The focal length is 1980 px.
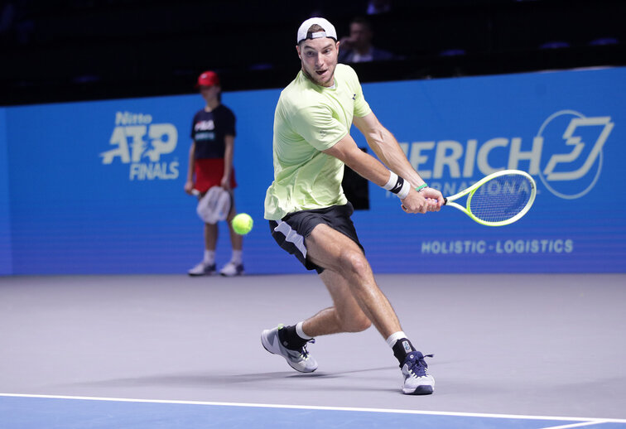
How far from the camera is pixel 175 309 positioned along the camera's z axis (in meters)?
14.9

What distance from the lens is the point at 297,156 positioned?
356 inches

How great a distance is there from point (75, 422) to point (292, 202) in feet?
6.87

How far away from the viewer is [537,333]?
11.6 metres

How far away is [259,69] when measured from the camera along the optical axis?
67.1 feet

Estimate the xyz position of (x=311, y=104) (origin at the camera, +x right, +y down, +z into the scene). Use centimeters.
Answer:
(-1, -48, 866)

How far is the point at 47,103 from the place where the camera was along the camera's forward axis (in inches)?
856

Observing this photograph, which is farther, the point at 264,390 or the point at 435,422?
the point at 264,390

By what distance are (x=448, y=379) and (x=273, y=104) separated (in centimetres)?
1132

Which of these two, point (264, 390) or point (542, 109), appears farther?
point (542, 109)

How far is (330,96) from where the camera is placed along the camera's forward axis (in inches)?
351

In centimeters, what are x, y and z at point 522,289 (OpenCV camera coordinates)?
(172, 61, 1617)

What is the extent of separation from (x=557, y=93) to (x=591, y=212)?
1.16m

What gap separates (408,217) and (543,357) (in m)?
9.11

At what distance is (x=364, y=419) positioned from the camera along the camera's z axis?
23.5ft

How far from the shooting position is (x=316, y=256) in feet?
28.7

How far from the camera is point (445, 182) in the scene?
18.7m

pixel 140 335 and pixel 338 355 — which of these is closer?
pixel 338 355

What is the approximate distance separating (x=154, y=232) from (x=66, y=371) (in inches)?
438

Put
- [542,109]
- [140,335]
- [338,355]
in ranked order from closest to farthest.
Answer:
[338,355] → [140,335] → [542,109]

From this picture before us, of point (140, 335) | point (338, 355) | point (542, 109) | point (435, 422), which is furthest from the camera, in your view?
point (542, 109)

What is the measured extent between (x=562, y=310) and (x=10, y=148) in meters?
9.87

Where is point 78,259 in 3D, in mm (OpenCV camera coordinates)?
(-2573, 495, 21656)
